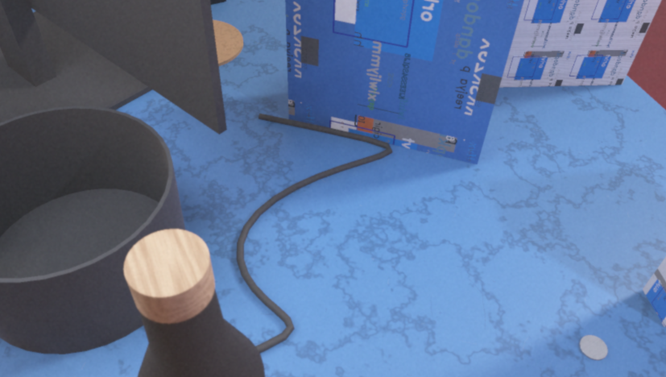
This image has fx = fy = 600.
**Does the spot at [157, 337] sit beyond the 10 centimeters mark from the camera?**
yes

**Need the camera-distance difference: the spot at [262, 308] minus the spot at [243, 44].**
-24.8 centimeters.

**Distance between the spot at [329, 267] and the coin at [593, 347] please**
21.1 centimeters or so.

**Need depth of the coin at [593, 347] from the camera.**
Its depth is about 45.3 centimeters.

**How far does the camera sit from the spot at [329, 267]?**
Approximately 49.8 centimeters.

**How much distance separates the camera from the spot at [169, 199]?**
That's 42.6 centimeters.

